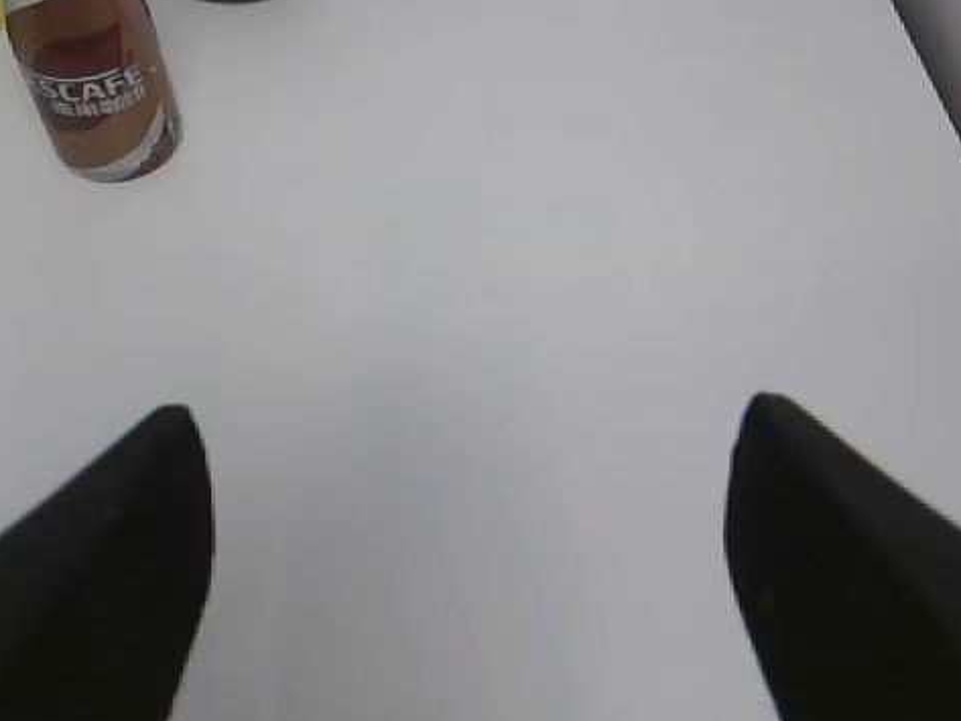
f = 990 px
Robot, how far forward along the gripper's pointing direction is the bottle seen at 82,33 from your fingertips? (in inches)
11.3 in in the pointing direction.

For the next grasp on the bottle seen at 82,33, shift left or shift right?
Left, as far as I can tell.

